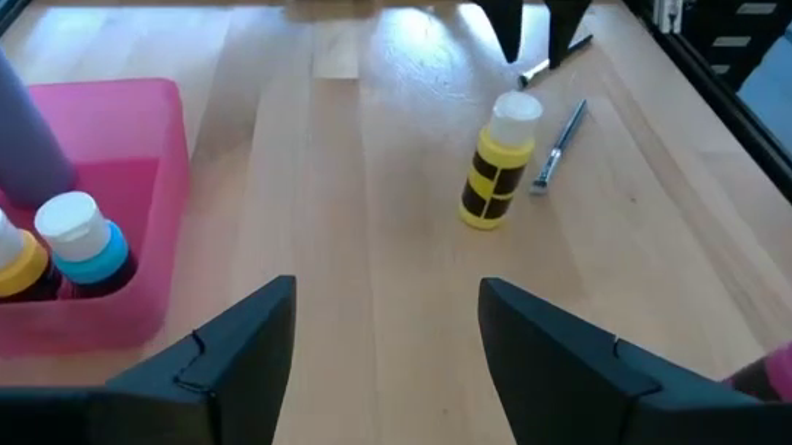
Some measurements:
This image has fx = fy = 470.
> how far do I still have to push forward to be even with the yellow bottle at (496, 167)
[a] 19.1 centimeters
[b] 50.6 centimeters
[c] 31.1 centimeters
a
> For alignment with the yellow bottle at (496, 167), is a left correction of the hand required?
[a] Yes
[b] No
b
